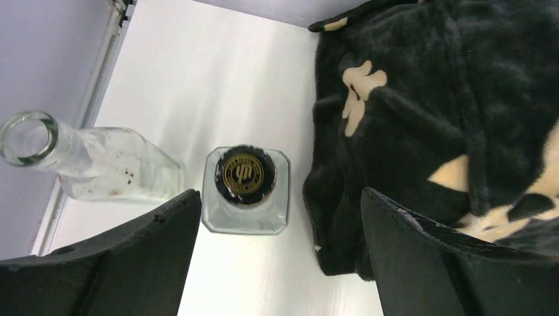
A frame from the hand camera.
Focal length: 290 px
(1) Stitching this image onto the left end of a panorama, would the bottle @ x=113, y=168 sit nearer the stitch line than the far edge?
Solution: no
(2) The bottle @ x=113, y=168 lands on which side, left or right, if the image is flipped side-to-side?
Solution: right
